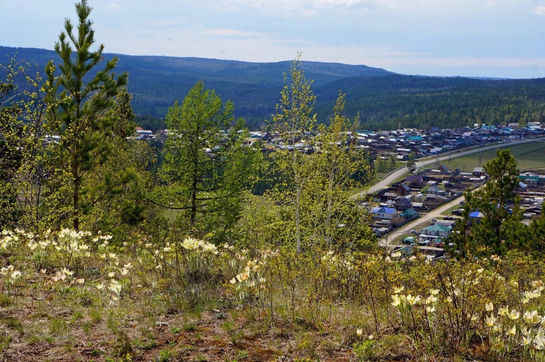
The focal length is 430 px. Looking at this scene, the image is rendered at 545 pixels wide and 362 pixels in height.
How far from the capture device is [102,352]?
3.75 m

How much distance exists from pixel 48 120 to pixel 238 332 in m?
9.25

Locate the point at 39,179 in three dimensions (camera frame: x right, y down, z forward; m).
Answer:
(-5.40, -0.03, 10.04)

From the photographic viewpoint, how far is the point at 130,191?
15984 mm

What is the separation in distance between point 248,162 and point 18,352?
1247cm

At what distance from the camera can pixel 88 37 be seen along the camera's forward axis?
458 inches

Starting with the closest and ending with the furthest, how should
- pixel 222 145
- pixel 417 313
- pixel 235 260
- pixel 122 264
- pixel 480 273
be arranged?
pixel 417 313
pixel 480 273
pixel 235 260
pixel 122 264
pixel 222 145

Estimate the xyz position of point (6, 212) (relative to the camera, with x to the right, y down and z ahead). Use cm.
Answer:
(-612, 72, 998)

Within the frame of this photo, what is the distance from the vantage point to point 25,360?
3.58 metres

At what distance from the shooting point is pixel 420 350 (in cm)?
367

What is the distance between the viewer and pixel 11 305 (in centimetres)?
473

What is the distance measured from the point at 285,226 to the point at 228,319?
10.1 metres

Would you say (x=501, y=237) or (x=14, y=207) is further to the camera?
(x=501, y=237)

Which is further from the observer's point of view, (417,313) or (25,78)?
(25,78)

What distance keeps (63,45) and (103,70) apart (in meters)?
1.45

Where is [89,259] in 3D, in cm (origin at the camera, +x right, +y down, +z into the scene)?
(-296, 127, 700)

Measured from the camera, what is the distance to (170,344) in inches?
155

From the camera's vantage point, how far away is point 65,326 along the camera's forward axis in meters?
4.23

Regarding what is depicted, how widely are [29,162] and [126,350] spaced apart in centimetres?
776

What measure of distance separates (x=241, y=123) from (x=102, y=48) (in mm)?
5934

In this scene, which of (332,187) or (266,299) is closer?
(266,299)

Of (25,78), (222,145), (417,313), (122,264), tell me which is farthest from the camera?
(222,145)

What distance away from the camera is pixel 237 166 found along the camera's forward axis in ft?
51.7
